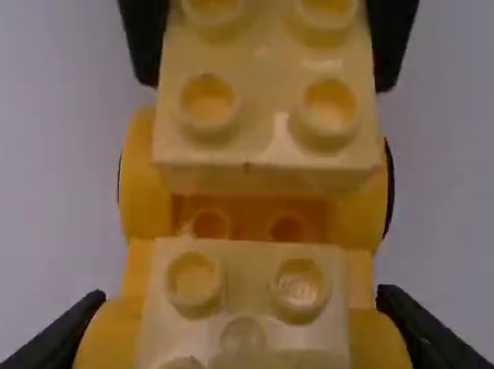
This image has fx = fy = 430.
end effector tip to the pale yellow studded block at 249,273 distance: 0.036 meters
